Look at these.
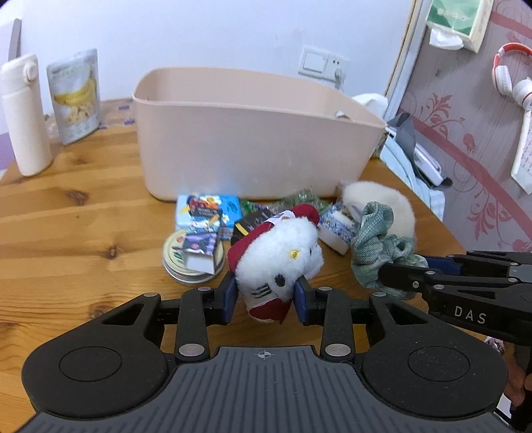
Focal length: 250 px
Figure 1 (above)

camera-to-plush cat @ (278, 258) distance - 13.2 cm.
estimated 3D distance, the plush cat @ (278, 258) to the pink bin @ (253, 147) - 12.9 cm.
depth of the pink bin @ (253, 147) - 22.5 cm.
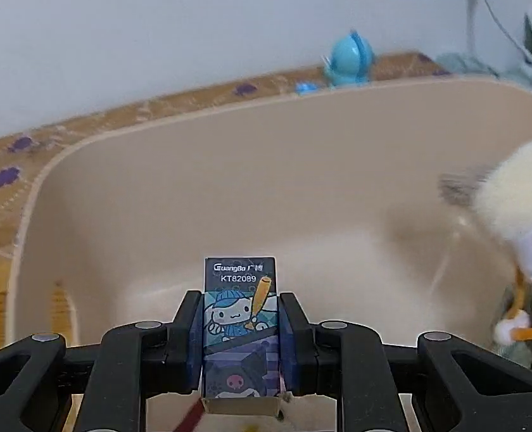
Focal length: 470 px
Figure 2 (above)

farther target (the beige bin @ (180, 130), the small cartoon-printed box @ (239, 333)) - The beige bin.
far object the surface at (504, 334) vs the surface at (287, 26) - The surface at (287, 26).
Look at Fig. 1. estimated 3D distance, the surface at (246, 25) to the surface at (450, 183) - 69.9 cm.
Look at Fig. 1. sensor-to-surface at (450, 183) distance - 55.4 cm.
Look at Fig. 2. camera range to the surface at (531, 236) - 15.1 cm.
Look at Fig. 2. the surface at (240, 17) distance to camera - 48.1 cm.
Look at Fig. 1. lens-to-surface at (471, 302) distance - 9.6 cm.
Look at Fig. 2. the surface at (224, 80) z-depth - 52.3 cm.
